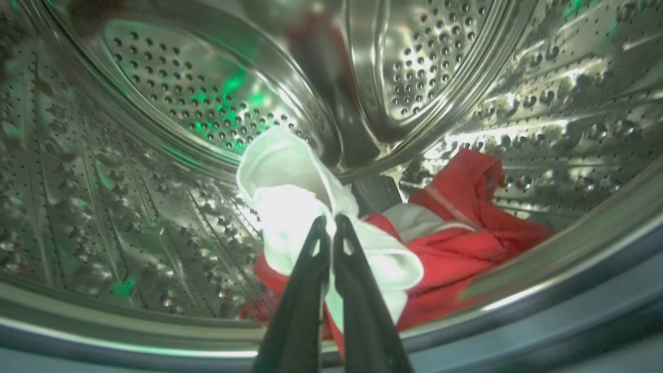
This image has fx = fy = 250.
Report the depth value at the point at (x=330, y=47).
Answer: About 29.0 centimetres
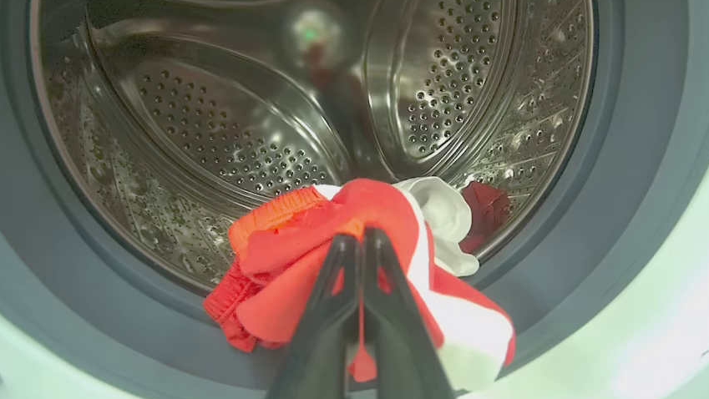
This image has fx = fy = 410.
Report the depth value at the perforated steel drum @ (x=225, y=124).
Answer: About 50.6 centimetres
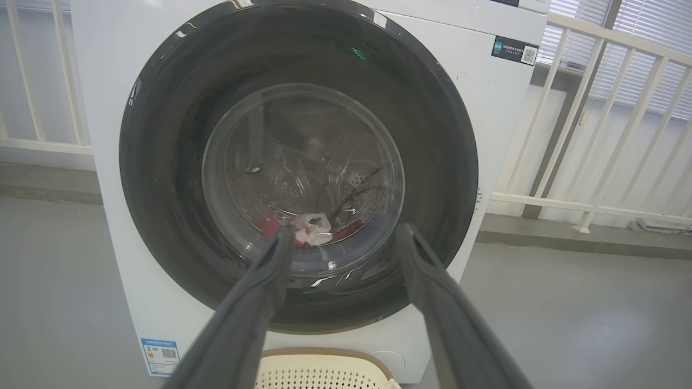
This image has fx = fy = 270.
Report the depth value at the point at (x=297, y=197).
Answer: About 48.0 centimetres
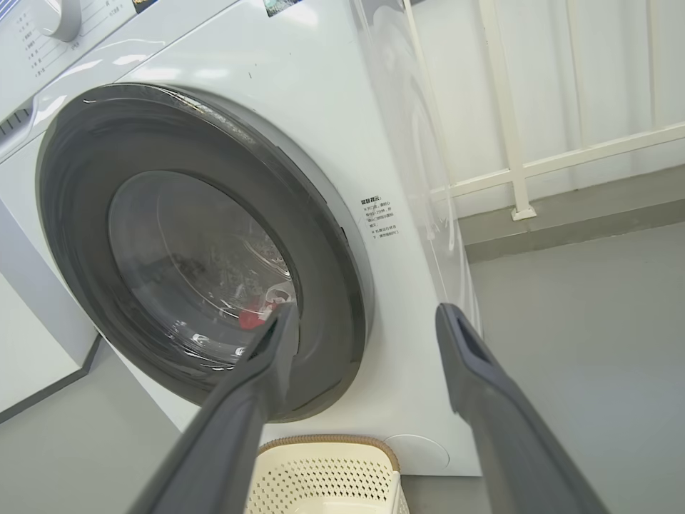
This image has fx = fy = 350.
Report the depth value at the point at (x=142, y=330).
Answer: About 54.9 centimetres
